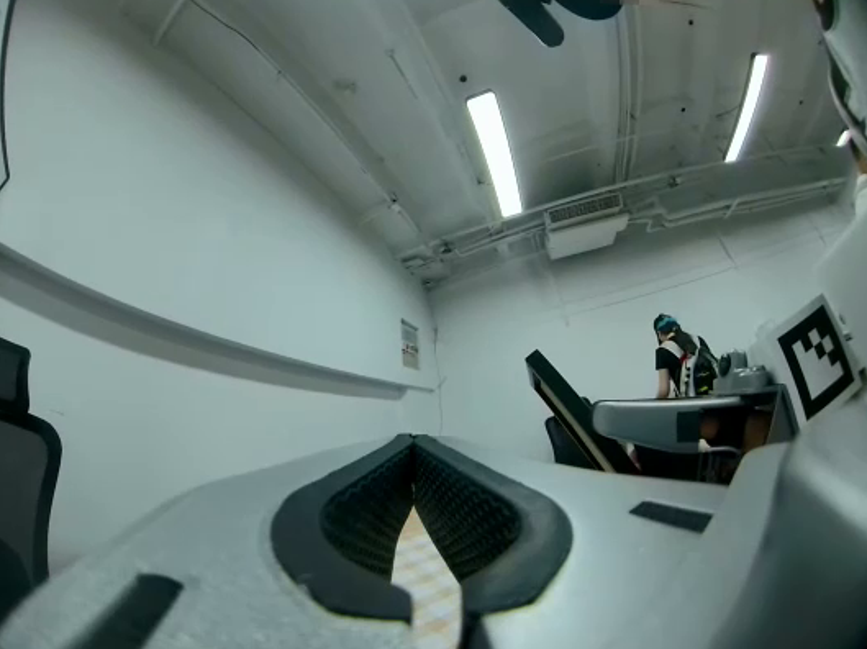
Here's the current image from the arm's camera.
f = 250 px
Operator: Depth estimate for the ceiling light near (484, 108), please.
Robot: Around 1272 mm
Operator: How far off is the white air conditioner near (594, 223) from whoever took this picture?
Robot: Around 2266 mm
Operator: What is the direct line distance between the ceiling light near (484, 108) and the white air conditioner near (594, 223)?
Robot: Around 1875 mm
